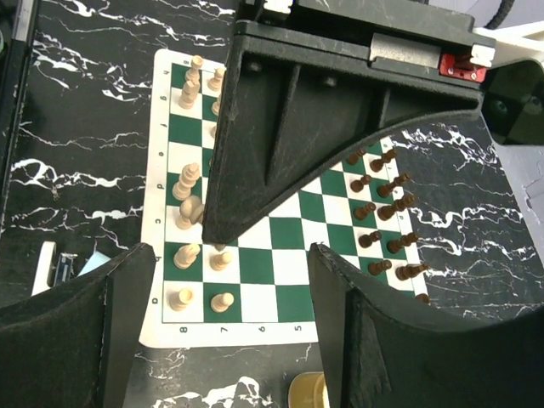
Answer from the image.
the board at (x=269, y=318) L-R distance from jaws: 0.029m right
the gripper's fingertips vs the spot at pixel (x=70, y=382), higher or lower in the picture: higher
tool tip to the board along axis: 0.063m
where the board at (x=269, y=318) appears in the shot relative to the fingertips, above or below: below
